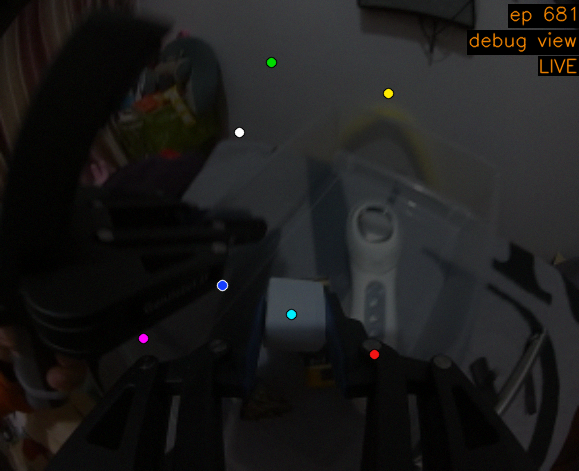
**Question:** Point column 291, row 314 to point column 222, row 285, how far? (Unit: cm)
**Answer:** Around 10.3 cm

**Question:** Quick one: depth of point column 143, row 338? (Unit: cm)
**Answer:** Around 16.8 cm

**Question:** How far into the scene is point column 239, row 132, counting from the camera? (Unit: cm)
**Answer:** Around 131.1 cm

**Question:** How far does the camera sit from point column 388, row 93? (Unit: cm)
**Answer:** Around 73.7 cm

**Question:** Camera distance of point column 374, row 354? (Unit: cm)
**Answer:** Around 6.9 cm

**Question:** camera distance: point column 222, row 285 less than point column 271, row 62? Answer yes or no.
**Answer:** Yes

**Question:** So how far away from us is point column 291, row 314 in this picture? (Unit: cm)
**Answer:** Around 10.4 cm

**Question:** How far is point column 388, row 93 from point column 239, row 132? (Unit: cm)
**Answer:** Around 89.1 cm

